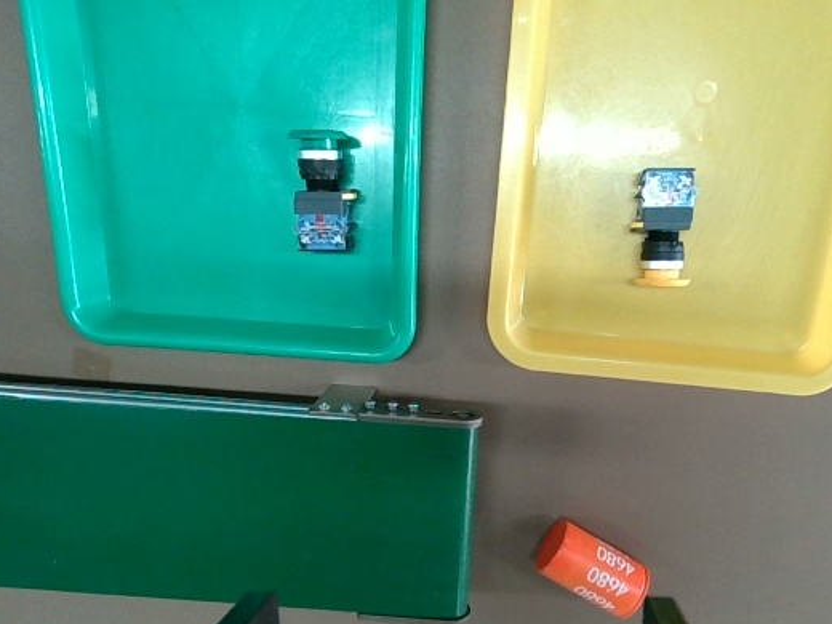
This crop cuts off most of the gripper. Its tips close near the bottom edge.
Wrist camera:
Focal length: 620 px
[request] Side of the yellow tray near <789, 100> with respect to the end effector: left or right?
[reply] right
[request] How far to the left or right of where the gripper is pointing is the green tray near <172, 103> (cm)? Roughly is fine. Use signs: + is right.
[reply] -22
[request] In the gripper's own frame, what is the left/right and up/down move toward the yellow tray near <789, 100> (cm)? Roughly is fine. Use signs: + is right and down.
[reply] 20, -22
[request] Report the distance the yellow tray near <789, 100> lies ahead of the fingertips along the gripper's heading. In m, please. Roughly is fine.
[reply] 0.27
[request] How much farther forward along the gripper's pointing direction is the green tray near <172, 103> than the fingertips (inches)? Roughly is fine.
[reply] 11
